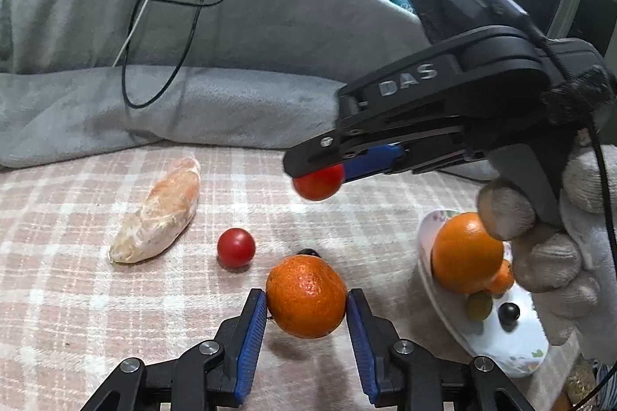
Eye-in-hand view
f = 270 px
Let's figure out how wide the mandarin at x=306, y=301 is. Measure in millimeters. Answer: 40mm
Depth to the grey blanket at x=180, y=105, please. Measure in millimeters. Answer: 209mm
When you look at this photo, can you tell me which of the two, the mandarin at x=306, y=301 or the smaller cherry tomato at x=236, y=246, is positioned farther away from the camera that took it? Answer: The smaller cherry tomato
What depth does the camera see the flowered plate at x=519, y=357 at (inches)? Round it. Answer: 6in
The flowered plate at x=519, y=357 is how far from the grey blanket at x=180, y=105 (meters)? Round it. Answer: 0.36m
